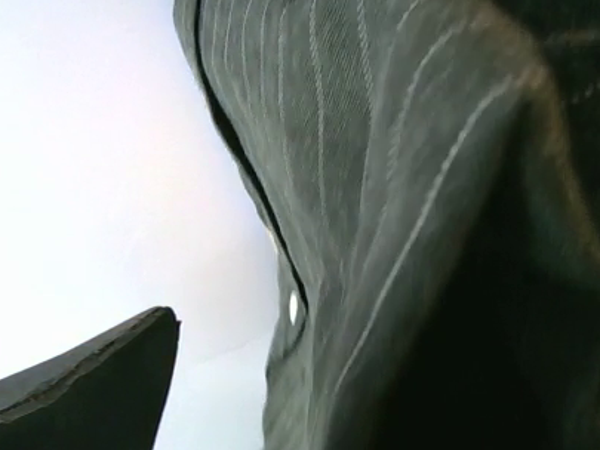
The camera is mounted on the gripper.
Q: Give an estimate of the distance between point (252, 256) and the shirt at (470, 178). In centimeters, please. Round it. Answer in JSON.
A: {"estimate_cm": 70}
Q: Does the gap between the lens and point (494, 304) exceed 10cm? Answer in JSON.
A: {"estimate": false}
Q: Is the shirt at (470, 178) out past 10cm from the camera? Answer in JSON.
A: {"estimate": false}
Q: Determine whether point (252, 256) or point (541, 107) is closer to the camera. Answer in JSON.
A: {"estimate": "point (541, 107)"}
Q: Going by depth from the camera, is point (34, 85) the nearer one relative to point (193, 421)? Answer in JSON.
A: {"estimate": true}
Q: Tell me how far into the scene point (237, 224) sits, measured from the camera. In centimeters, please. Round it. Answer in JSON.
A: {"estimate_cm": 74}
